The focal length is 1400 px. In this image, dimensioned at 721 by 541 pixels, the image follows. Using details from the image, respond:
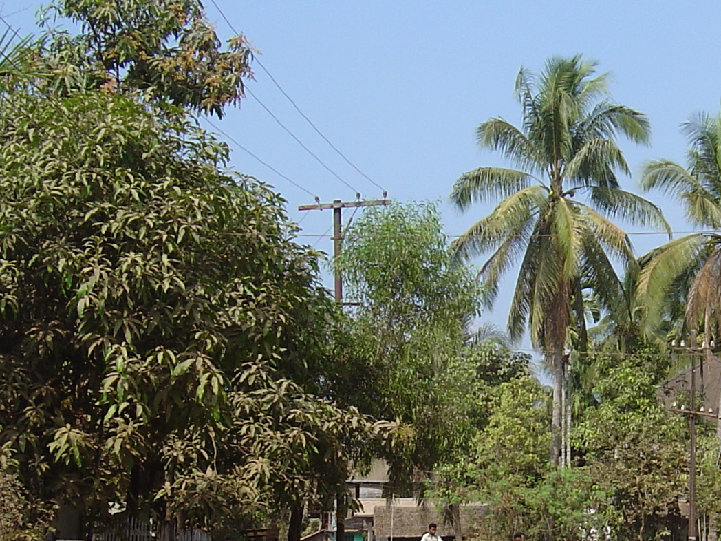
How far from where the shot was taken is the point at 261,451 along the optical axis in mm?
19158

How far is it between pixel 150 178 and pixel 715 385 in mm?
42414

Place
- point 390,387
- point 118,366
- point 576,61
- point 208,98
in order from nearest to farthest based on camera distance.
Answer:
point 118,366 → point 208,98 → point 390,387 → point 576,61

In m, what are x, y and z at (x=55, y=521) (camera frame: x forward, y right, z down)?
(21.34, -4.49, 3.74)

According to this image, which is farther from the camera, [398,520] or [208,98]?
[398,520]

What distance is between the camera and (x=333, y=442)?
20504mm

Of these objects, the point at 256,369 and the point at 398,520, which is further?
the point at 398,520

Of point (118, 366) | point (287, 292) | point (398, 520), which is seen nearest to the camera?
point (118, 366)

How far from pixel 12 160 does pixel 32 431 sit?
11.8 ft

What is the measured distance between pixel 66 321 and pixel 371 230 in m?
15.5

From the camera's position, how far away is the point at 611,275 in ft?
147

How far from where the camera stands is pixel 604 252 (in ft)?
147

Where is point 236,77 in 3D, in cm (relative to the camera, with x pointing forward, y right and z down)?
(2731, -229, -361)

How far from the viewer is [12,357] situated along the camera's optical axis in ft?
65.3

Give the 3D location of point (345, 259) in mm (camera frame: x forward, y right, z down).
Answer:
(35025, -336, -248)

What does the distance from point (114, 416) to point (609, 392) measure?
116ft

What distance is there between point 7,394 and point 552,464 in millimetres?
32132

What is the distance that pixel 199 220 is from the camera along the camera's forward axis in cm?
1941

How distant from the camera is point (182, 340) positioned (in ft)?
63.0

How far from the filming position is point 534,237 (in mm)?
45321

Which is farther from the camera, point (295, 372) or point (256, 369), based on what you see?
point (295, 372)

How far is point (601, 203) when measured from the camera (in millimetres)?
46001

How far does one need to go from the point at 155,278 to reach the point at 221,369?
1.73 meters
